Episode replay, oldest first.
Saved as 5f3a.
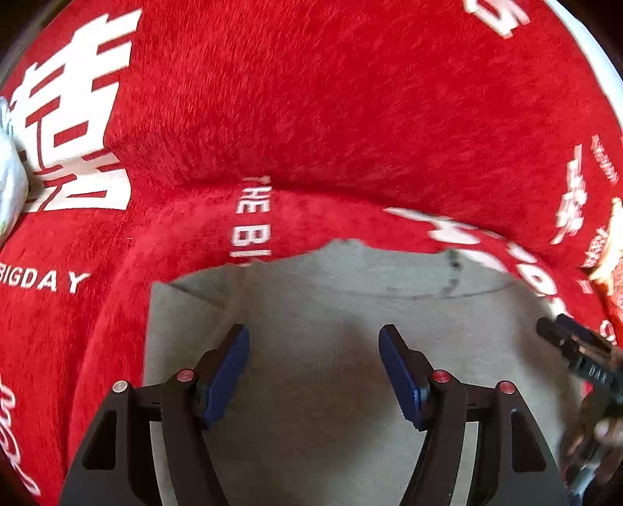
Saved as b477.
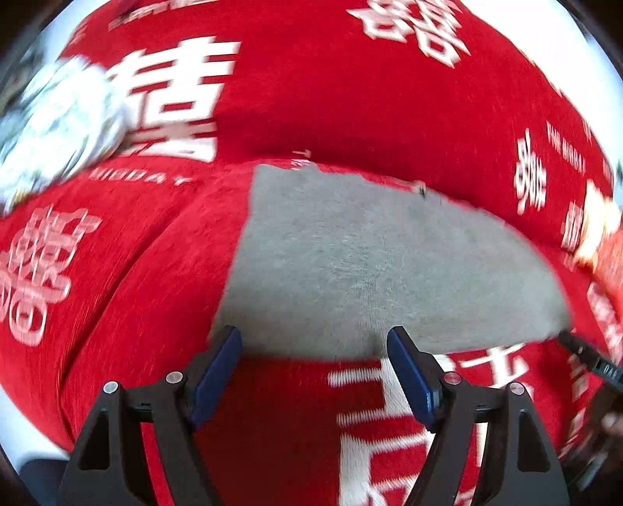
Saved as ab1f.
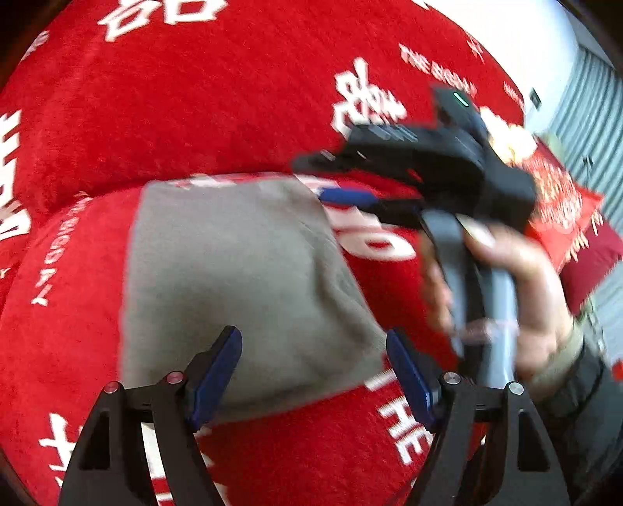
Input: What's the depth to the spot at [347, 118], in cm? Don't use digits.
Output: thirty-seven centimetres
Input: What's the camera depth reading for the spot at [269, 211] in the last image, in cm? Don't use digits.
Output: twenty-six centimetres
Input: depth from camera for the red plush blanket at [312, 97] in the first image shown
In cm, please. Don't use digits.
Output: seventeen centimetres
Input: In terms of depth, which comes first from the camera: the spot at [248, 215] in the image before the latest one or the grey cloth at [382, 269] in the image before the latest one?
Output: the grey cloth at [382, 269] in the image before the latest one
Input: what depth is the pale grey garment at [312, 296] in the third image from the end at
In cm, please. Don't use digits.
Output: seventeen centimetres
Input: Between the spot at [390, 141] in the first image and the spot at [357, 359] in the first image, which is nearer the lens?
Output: the spot at [357, 359] in the first image
